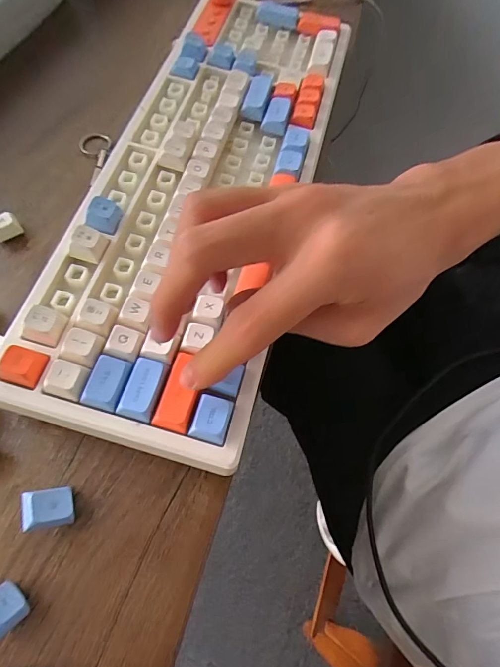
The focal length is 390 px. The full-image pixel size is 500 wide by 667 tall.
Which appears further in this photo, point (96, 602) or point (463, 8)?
point (463, 8)

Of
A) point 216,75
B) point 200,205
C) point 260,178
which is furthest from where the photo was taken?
point 216,75

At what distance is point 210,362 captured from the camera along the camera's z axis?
0.172 meters

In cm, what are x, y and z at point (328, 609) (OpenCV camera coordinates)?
(14.3, 51.5, 70.6)

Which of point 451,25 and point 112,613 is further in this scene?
point 451,25

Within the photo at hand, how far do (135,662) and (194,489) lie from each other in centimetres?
7.7

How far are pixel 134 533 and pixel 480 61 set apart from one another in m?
0.752

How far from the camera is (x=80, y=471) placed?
198mm

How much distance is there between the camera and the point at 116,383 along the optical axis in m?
0.193

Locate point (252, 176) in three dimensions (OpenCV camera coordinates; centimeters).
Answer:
(0.0, -10.9, 28.6)

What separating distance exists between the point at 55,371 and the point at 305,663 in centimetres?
87.7

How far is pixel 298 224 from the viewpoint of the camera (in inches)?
6.12

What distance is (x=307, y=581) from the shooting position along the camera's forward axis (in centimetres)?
81.9

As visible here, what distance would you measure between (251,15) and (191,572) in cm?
45.1

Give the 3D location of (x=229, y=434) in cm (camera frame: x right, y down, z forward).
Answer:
(-1.1, 5.1, 19.5)

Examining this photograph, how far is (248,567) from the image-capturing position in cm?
82.6

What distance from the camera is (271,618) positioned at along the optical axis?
786 millimetres

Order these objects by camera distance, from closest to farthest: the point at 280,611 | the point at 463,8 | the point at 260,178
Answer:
1. the point at 260,178
2. the point at 463,8
3. the point at 280,611

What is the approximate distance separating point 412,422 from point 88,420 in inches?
12.84

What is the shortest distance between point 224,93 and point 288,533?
33.62 inches

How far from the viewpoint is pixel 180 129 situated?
278 millimetres

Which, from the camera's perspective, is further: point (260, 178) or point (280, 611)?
point (280, 611)

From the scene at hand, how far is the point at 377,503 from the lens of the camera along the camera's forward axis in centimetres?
37.9
